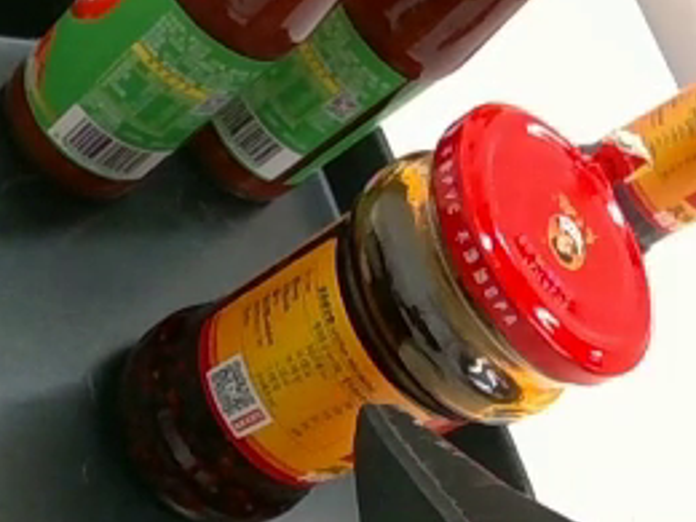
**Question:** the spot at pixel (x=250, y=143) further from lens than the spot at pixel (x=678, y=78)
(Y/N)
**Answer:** N

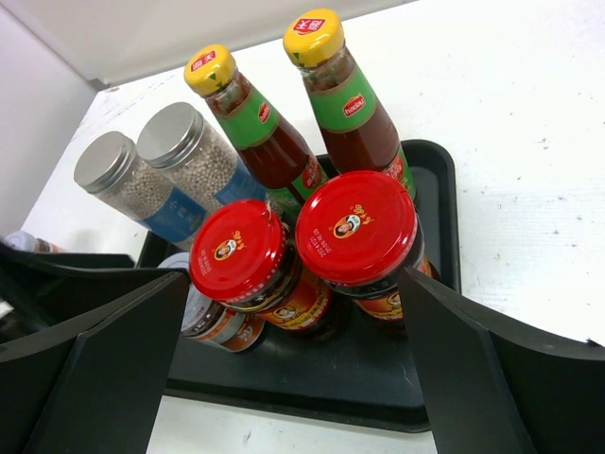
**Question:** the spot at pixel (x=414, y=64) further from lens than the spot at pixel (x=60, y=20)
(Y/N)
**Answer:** N

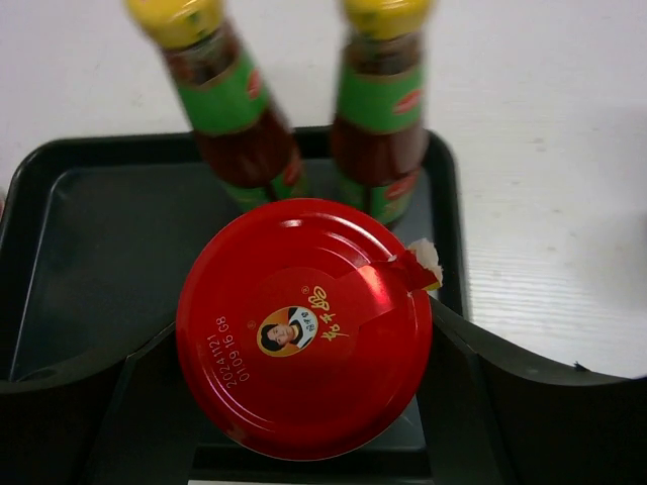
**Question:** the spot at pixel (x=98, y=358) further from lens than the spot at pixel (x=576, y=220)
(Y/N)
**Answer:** N

